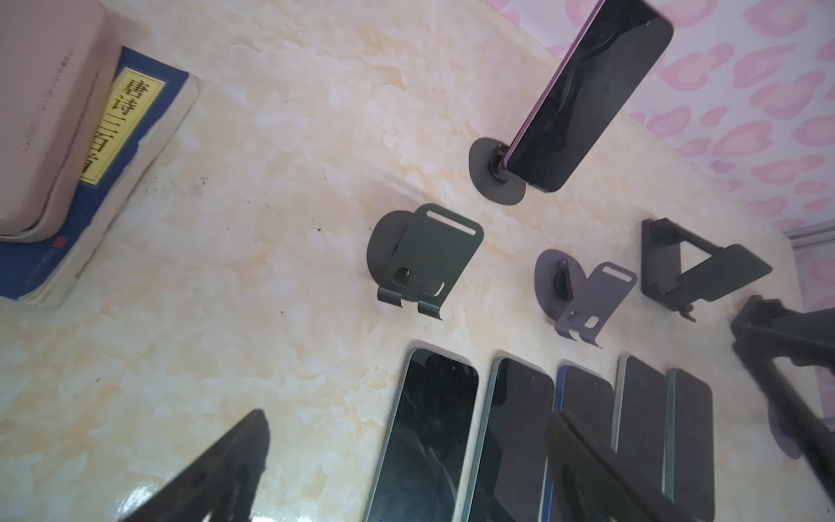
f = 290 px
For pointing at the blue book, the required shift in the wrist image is up.
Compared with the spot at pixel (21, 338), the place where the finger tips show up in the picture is lower.
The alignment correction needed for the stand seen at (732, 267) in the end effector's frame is 0.379 m right and 0.068 m down.
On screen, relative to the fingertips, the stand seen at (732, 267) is higher.
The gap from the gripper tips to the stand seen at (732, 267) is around 0.449 m.
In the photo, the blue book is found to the left of the gripper.
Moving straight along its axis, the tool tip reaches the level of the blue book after 0.192 m.
